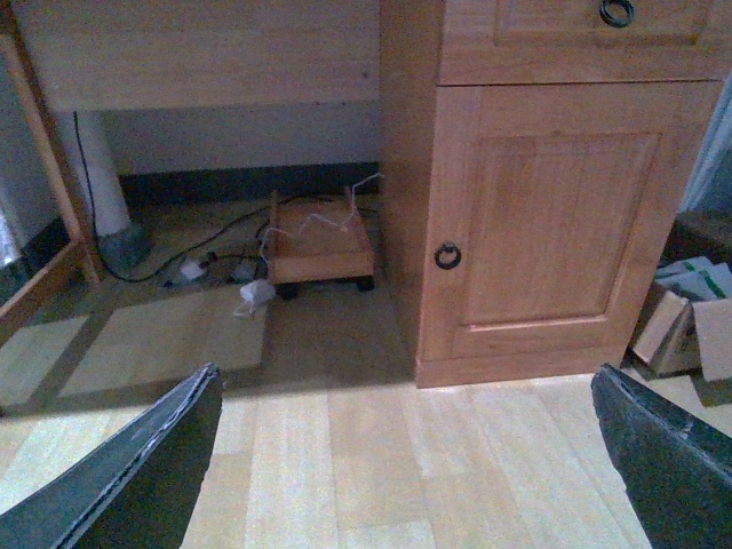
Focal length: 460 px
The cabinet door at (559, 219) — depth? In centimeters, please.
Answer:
roughly 70.3 centimeters
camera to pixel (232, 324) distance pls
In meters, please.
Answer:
roughly 1.048 meters
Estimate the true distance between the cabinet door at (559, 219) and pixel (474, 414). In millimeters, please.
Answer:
roughly 366 millimeters
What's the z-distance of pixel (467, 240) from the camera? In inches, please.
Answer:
roughly 28.1 inches
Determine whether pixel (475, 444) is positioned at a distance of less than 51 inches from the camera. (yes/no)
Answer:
yes
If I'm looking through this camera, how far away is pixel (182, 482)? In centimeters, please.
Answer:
roughly 8.3 centimeters
